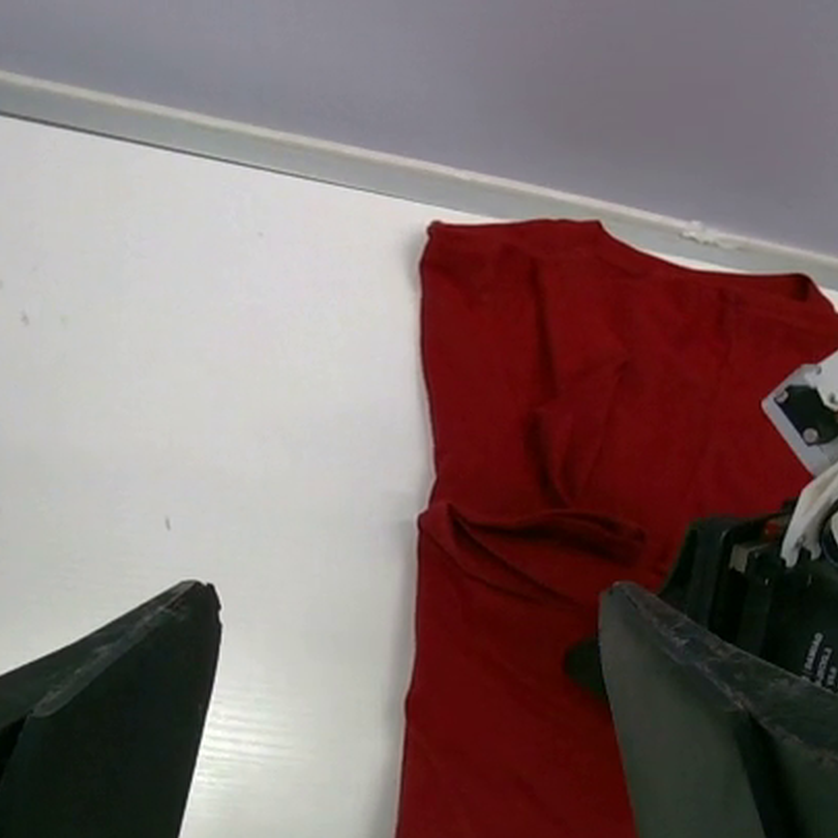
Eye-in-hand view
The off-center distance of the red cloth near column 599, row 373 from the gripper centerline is 10.1cm to the right.
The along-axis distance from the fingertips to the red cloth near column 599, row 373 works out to 28.6cm.
